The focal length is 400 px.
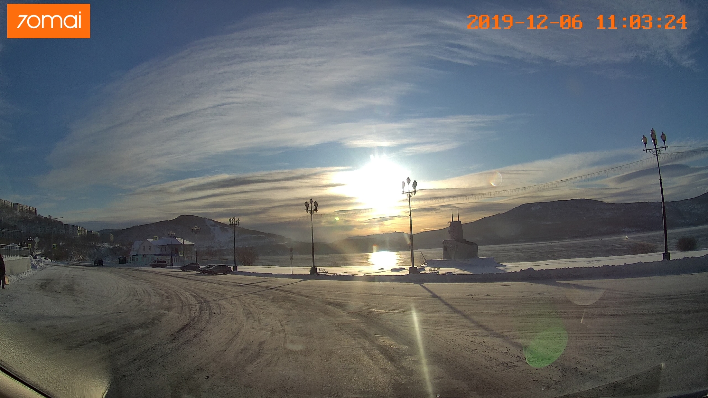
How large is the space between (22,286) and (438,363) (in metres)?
23.4

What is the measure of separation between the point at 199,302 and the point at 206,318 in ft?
16.6

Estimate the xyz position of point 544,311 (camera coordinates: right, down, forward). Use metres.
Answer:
(5.54, 3.28, 11.64)

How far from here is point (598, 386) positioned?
5.74 meters

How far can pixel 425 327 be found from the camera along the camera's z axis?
10.4m

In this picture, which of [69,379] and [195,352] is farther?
[195,352]

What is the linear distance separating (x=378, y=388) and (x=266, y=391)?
1.66 meters

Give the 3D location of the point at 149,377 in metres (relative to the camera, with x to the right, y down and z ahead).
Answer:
(-3.37, 2.95, 6.60)

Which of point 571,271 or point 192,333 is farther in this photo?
point 571,271

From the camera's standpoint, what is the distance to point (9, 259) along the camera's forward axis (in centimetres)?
2684

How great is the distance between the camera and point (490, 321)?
10.7 metres

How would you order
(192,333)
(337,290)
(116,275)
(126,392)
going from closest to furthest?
(126,392)
(192,333)
(337,290)
(116,275)

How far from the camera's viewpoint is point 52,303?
1498 cm

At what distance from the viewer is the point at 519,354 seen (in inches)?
294

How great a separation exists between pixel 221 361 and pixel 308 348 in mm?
1850

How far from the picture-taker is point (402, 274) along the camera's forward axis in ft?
104

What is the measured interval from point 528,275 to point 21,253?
40703 millimetres

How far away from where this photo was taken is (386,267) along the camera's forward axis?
64188 millimetres

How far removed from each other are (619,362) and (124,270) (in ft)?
225

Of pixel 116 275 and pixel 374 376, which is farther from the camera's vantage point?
pixel 116 275

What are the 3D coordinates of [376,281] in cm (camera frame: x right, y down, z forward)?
(170, 605, 2956)

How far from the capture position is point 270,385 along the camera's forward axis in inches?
245

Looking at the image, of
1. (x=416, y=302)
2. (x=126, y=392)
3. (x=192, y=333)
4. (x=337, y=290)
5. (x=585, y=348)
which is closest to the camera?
(x=126, y=392)
